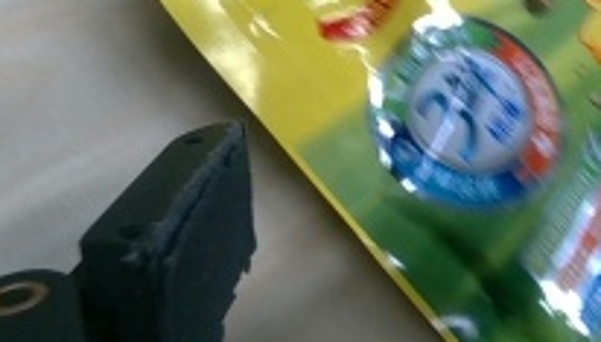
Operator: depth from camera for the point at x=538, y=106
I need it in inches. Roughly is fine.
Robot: Approximately 5 in
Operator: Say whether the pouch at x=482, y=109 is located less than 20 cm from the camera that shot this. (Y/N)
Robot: Y
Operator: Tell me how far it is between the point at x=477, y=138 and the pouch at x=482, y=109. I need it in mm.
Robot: Approximately 7 mm
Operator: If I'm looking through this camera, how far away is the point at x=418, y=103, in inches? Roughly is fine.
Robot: Approximately 5 in
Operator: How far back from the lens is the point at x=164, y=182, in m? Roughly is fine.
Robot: Approximately 0.08 m
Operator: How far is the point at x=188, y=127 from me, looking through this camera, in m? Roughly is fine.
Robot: Approximately 0.14 m
